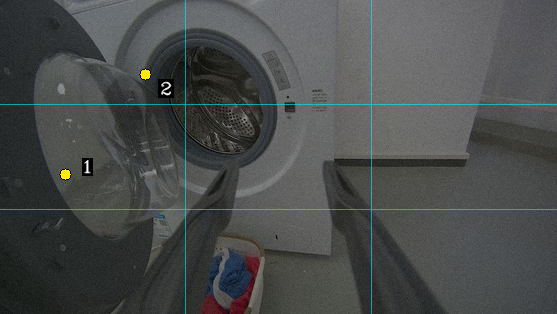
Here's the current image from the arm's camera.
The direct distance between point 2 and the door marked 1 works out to 36.6cm.
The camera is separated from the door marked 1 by 22.9cm.
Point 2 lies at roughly 51.3cm from the camera.
